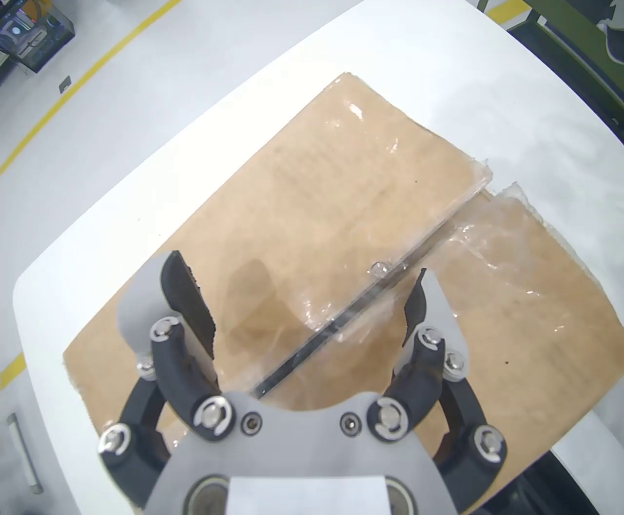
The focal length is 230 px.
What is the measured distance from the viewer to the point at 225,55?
47.79 inches

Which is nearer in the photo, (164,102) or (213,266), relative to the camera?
(213,266)

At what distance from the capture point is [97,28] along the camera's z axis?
1.521m

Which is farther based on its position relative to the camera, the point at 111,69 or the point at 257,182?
the point at 111,69

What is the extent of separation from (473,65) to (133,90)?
5.870ft

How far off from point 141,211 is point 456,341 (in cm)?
46.6

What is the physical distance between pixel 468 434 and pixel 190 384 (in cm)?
8.3

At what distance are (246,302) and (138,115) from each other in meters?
1.689

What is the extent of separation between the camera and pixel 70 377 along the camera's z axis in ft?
0.553

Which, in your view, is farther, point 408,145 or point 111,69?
point 111,69

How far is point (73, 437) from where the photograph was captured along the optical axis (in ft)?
1.165

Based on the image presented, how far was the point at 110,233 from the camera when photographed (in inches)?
15.57

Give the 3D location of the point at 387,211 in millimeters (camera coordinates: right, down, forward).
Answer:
(49, -29, 136)

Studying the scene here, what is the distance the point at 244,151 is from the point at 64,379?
50.3cm

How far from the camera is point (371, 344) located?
0.128 metres

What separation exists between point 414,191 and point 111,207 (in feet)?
1.626

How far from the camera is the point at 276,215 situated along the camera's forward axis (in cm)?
15.3

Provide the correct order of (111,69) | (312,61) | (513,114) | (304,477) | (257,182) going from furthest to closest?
(111,69), (312,61), (513,114), (257,182), (304,477)

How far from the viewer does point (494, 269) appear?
0.410 feet

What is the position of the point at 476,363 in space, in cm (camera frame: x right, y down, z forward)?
(9.0, 5.4, 11.7)

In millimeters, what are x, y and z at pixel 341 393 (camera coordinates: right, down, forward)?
(21, 74, 127)

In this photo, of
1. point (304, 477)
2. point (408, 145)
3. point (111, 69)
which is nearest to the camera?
point (304, 477)

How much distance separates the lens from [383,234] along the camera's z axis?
0.437ft
